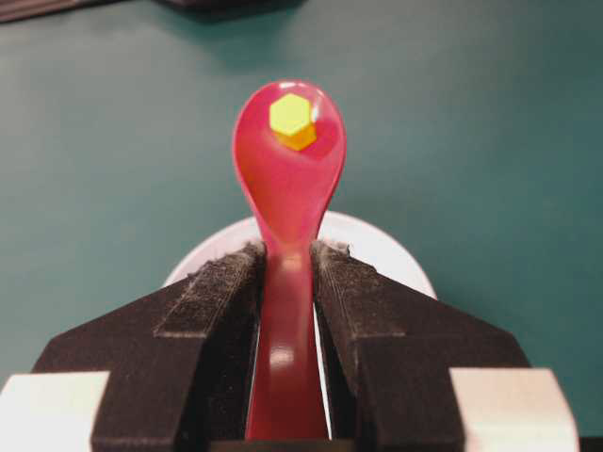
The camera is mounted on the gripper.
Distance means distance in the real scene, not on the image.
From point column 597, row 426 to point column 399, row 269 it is 13.2 centimetres.
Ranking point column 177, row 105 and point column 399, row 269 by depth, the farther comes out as point column 177, row 105.
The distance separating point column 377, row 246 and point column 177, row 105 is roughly 25.7 centimetres.
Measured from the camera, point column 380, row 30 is 53.9 centimetres away.
